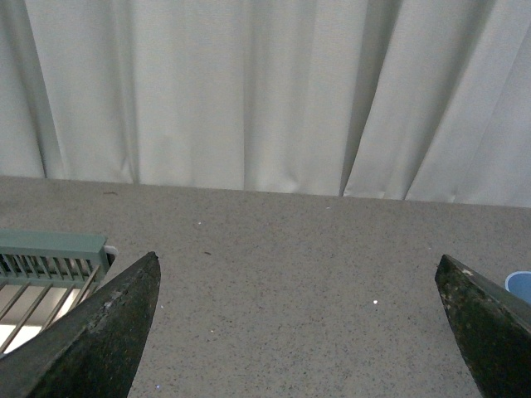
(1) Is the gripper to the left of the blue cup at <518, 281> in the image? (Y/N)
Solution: Y.
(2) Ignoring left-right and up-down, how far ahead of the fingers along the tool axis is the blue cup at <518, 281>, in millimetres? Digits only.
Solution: 179
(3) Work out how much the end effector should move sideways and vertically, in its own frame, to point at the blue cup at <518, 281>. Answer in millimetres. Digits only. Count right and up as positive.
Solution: (257, -173)
